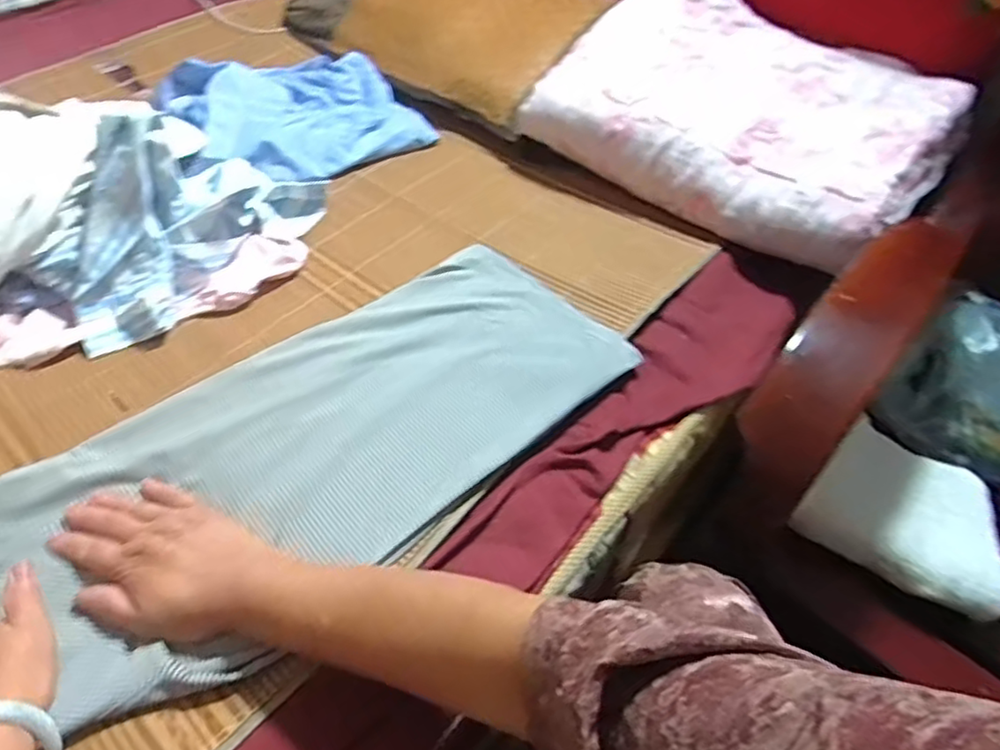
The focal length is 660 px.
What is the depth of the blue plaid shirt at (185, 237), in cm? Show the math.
Edges: (191, 125), (90, 357)
Physical span ≈ 27.2 cm
Span in the image = √((191 - 90)² + (357 - 125)²) = 253 px
Distance from the camera = focal length · physical span / span in the image = 660 · 27.2 / 253 = 71.0 cm
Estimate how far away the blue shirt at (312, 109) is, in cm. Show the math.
Edges: (153, 96), (437, 138)
Physical span ≈ 40.7 cm
Span in the image = √((437 - 153)² + (138 - 96)²) = 287 px
Distance from the camera = focal length · physical span / span in the image = 660 · 40.7 / 287 = 93.6 cm
